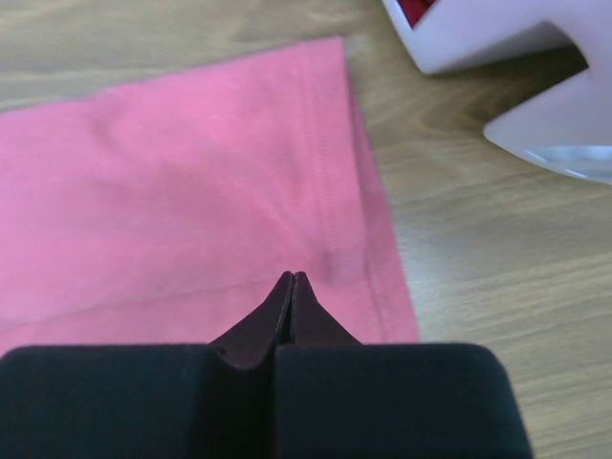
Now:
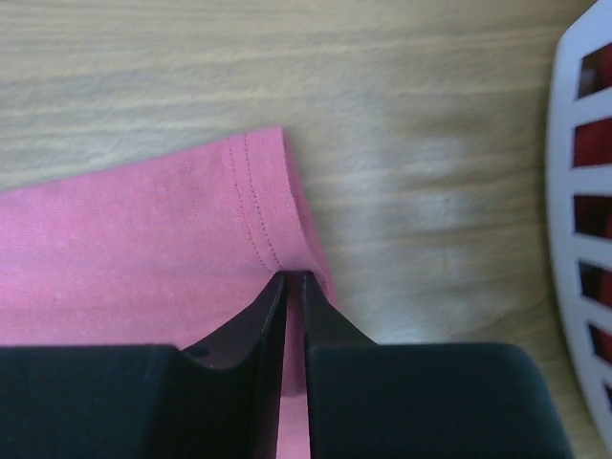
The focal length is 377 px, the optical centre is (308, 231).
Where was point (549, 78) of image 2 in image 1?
out of view
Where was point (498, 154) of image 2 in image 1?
out of view
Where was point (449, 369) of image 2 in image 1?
on the gripper
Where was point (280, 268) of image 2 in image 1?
moved
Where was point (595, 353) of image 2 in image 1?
out of view
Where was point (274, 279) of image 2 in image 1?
on the gripper
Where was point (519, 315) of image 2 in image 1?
out of view
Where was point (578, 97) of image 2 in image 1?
out of view
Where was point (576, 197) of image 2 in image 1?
out of view
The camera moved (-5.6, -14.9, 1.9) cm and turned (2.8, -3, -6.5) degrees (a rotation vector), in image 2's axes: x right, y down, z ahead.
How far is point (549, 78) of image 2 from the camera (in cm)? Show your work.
Same point in image 1: out of view, so can't triangulate
Estimated depth ~ 14.8 cm
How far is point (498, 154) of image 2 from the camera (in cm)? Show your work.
Same point in image 1: out of view, so can't triangulate
Estimated depth ~ 15.1 cm
